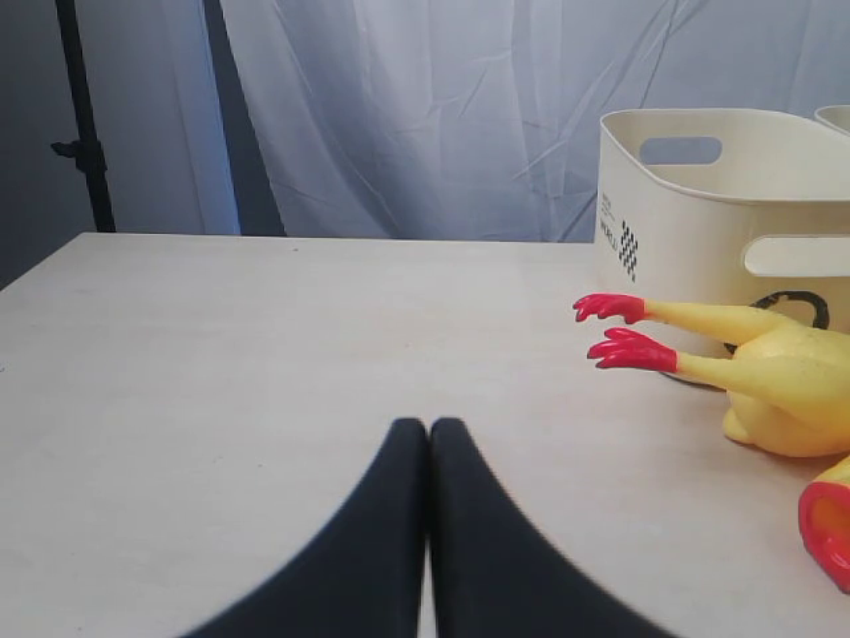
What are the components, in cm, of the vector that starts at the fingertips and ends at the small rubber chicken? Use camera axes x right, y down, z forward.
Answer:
[19.1, 1.6, 23.3]
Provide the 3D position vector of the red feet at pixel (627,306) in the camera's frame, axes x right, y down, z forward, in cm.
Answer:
[12.2, 1.0, 39.1]
